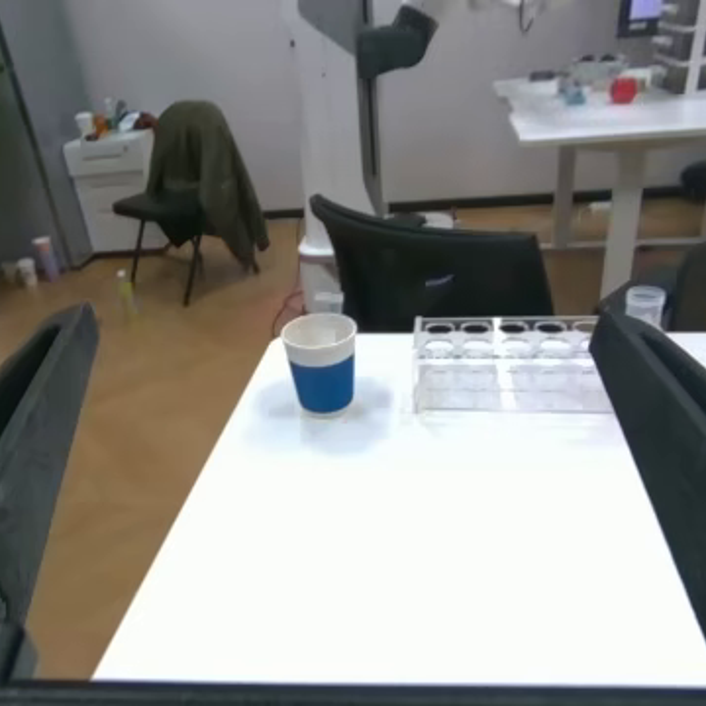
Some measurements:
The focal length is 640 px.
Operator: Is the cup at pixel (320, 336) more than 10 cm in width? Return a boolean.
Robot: false
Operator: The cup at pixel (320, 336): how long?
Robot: 10.4 cm
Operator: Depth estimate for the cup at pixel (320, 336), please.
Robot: 67.3 cm
